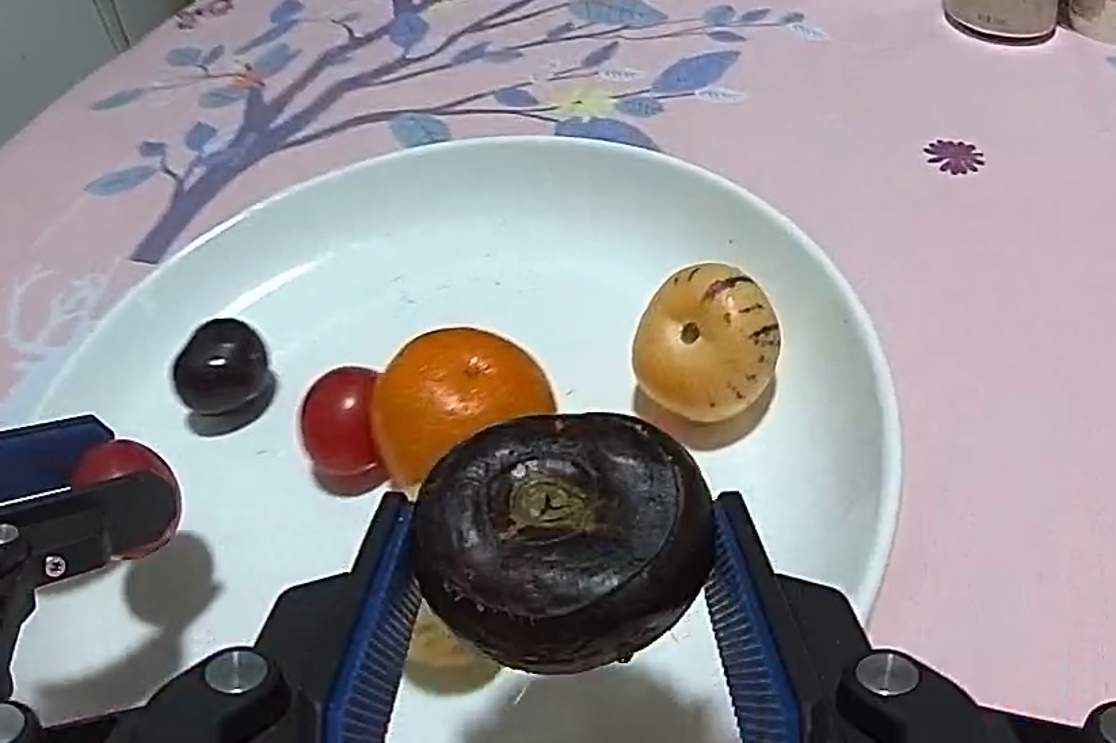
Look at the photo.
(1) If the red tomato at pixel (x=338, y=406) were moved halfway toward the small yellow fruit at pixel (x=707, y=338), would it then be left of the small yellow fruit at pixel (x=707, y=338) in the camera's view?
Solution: yes
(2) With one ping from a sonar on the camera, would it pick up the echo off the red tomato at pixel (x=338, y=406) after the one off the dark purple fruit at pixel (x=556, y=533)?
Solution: yes
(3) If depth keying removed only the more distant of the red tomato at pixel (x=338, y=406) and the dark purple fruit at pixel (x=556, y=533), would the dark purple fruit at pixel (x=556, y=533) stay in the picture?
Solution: yes
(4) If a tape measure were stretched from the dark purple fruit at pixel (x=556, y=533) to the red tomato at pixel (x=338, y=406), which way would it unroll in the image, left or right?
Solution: left
